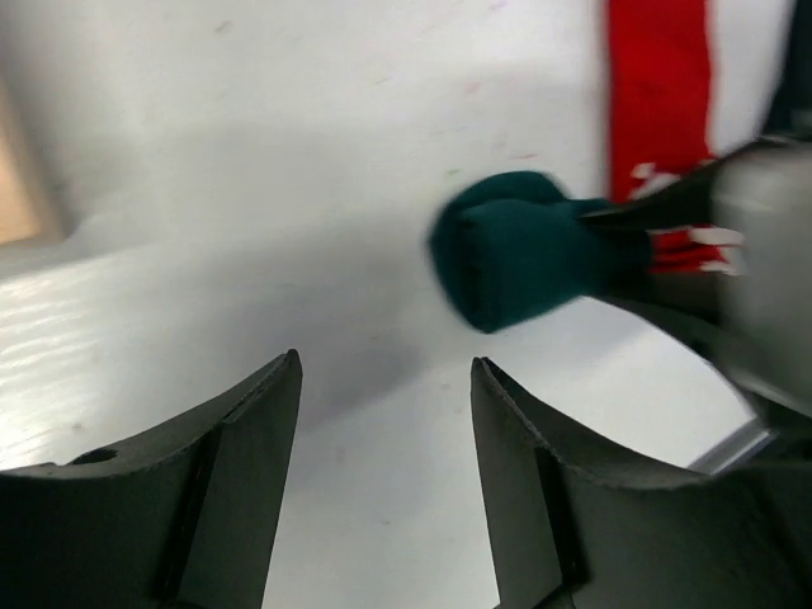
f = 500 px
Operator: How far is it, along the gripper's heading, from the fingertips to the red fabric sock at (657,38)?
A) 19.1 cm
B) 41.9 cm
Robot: A) 19.1 cm
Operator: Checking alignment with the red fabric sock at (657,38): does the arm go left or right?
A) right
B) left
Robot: A) right
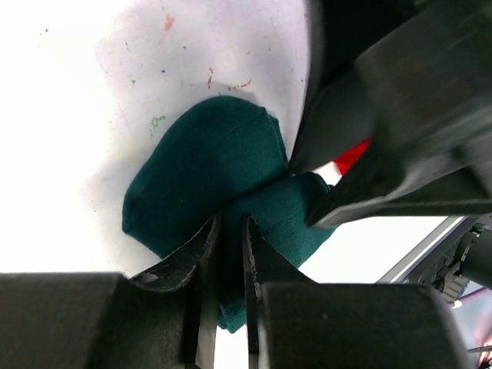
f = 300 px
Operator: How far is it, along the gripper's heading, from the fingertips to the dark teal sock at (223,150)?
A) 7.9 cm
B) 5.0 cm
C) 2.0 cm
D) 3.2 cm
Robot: C) 2.0 cm
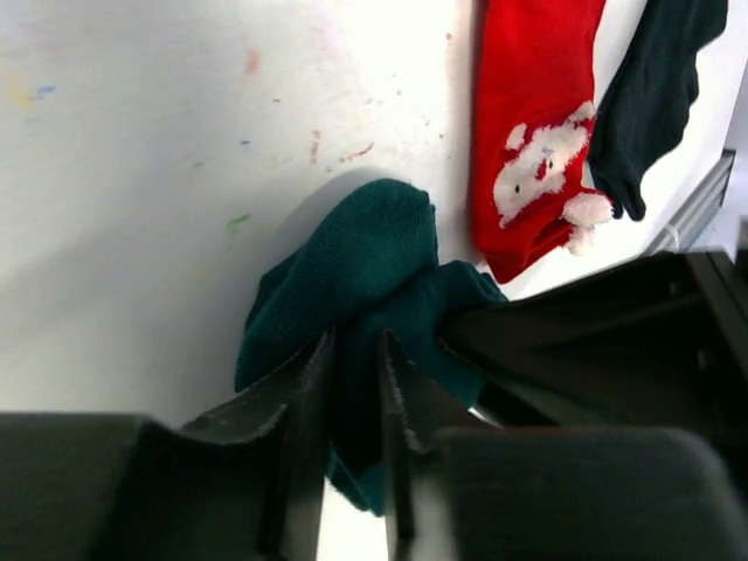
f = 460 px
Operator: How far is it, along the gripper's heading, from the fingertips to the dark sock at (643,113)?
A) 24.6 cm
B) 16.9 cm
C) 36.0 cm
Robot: B) 16.9 cm
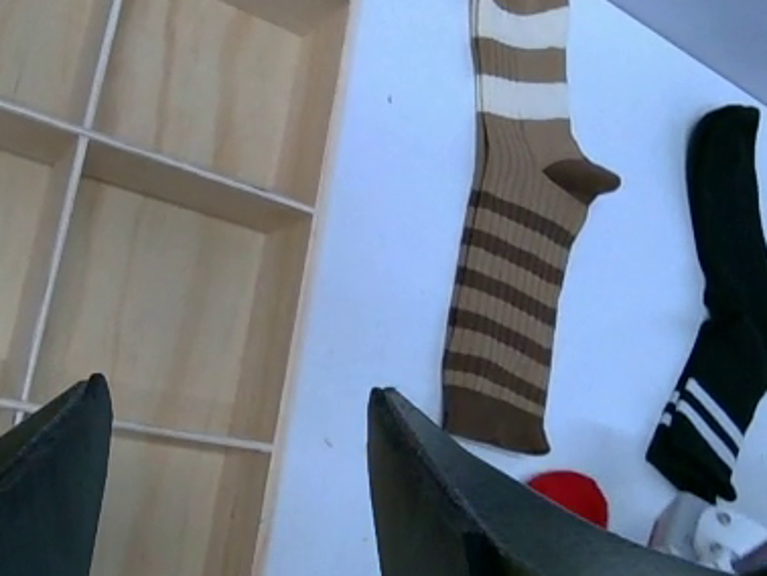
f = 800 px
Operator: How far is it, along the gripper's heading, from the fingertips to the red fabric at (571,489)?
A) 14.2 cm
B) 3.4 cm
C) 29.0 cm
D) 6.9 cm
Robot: A) 14.2 cm
